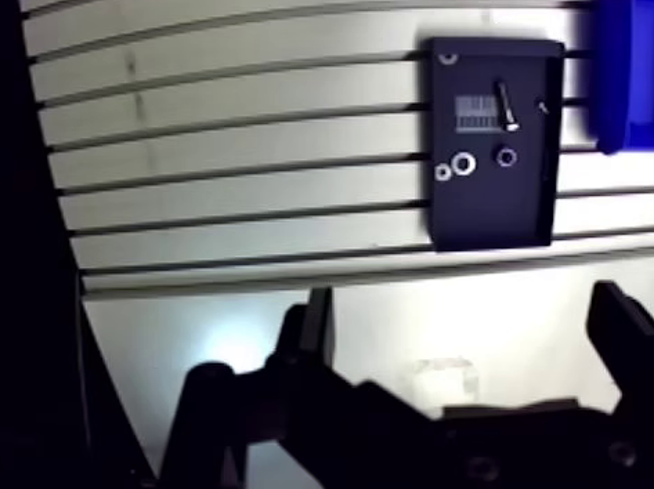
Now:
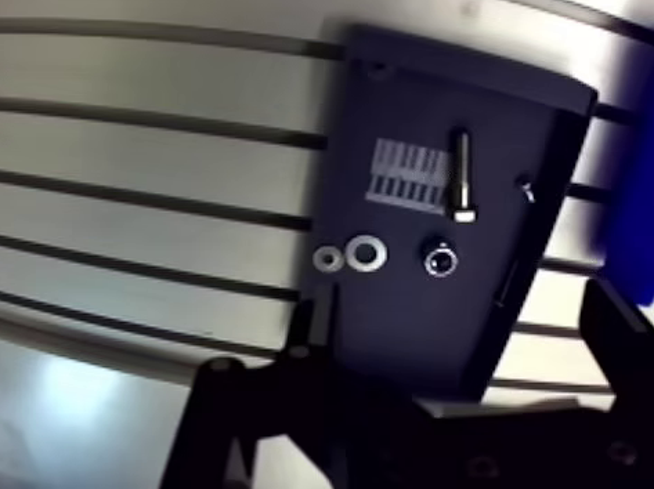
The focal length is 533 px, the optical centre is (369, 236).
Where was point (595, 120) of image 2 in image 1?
[567, 60]
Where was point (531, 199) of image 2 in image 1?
[546, 111]
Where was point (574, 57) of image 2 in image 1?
[547, 28]
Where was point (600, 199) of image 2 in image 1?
[584, 104]
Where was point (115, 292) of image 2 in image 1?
[307, 232]
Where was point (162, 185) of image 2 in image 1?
[334, 152]
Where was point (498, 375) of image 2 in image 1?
[557, 230]
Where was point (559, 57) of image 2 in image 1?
[540, 30]
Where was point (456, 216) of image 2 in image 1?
[508, 127]
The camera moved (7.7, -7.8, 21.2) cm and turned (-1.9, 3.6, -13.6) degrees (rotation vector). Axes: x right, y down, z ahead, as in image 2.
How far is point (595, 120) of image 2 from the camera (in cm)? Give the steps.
Match in image 1: (567, 60)
Lens distortion: too large to triangulate
Depth ≈ 27.6 cm
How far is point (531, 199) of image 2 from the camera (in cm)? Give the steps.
Match in image 1: (546, 111)
Lens distortion: too large to triangulate
Depth ≈ 28.5 cm
